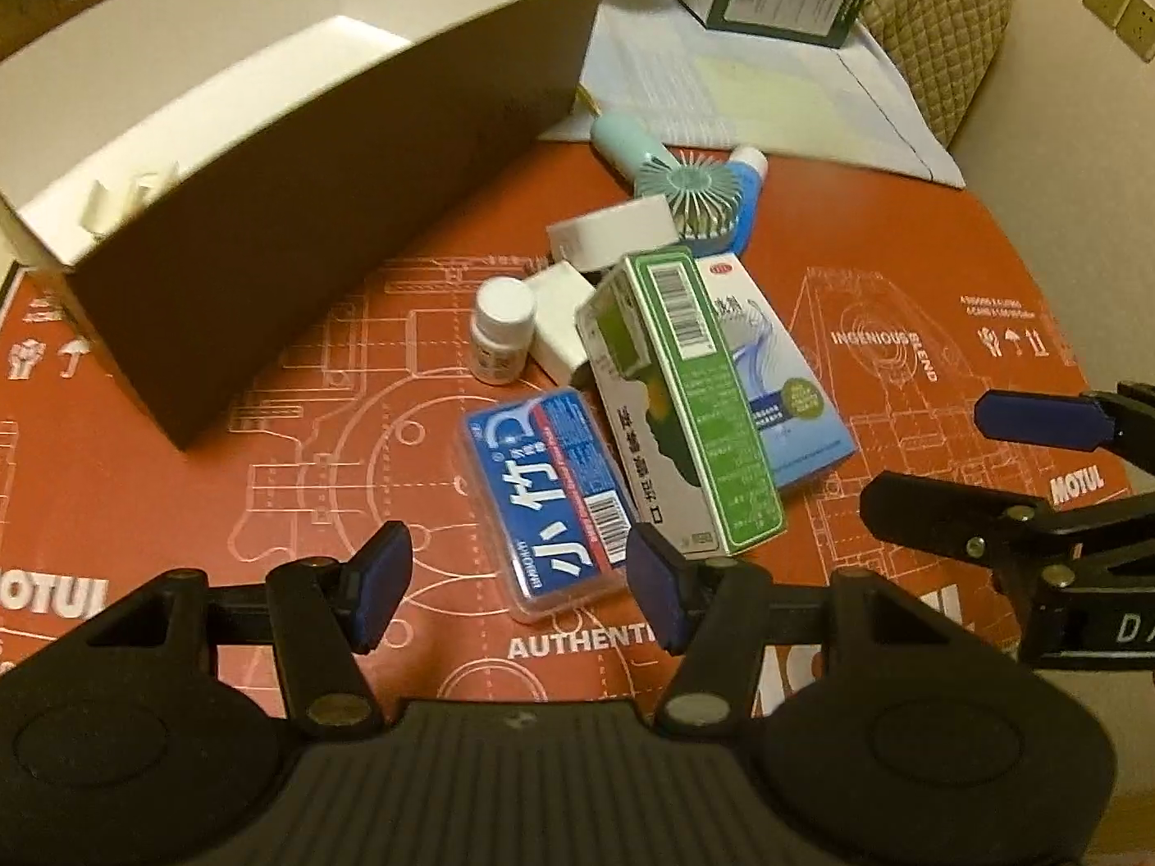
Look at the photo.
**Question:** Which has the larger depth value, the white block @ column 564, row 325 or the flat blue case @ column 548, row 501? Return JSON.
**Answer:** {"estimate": "white block"}

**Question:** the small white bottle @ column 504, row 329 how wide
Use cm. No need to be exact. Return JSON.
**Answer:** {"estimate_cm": 3}

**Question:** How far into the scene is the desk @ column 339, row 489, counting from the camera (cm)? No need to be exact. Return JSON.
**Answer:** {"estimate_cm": 24}

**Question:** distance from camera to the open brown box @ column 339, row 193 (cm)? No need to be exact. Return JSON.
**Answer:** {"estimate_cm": 24}

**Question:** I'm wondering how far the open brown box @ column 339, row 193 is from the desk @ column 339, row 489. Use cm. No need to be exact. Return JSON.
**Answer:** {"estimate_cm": 12}

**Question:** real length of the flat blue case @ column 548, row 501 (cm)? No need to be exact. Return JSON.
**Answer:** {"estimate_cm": 8}

